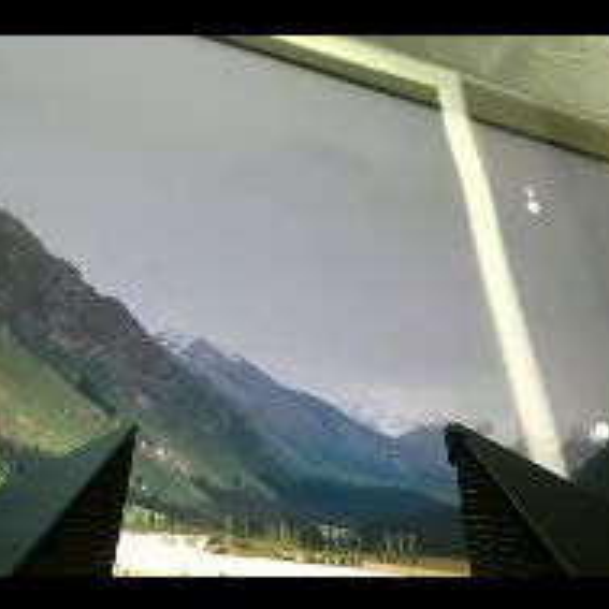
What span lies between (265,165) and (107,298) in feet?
0.687

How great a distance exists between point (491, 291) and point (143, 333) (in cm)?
32.1

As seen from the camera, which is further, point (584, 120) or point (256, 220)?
point (584, 120)

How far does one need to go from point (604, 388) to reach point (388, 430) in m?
0.226

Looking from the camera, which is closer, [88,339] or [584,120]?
[88,339]

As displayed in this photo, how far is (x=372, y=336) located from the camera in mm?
615

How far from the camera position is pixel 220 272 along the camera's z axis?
0.596 meters

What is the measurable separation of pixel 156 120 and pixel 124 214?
11.5 centimetres

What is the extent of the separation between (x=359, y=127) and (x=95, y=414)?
0.410m

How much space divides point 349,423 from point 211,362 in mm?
109

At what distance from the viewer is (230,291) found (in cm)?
58.9

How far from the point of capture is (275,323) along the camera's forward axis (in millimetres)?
587

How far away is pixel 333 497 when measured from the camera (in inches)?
20.49

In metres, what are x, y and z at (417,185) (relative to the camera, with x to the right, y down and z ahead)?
(0.107, -0.113, 0.743)

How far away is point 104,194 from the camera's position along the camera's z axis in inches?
23.56

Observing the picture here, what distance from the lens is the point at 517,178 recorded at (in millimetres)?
808

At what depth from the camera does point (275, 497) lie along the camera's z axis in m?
0.505

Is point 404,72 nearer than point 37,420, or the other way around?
point 37,420

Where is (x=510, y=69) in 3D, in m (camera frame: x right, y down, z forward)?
(0.244, -0.279, 0.933)

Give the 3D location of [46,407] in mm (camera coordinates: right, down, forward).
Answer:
(-163, 65, 483)

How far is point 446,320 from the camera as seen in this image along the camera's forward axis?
0.655 m
